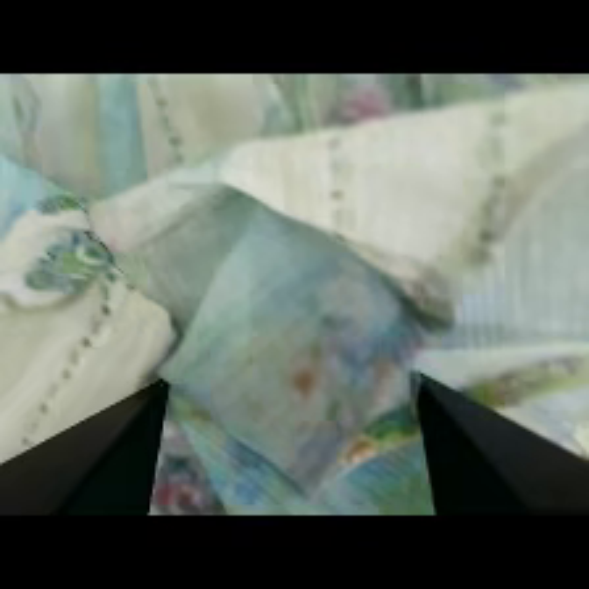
**What's the distance from my viewpoint to the point at (56, 122)?
Options: 171 mm | 672 mm | 339 mm**
171 mm

**Compute the norm of the vector from the point at (77, 90) to the point at (56, 122). No need to be exact.**
10 mm

**Please determine how far apart the point at (19, 111) and the point at (24, 124) are. No need to be exact.**
4 mm

**How far away does the point at (24, 124) sit from the point where this was shot?
Options: 113 mm | 172 mm**
172 mm

**I want to know how far the point at (77, 90) is from the camera.
Options: 296 mm | 96 mm | 169 mm**
169 mm

**Let me know the depth of the point at (19, 111).
Options: 172 mm | 80 mm**
172 mm

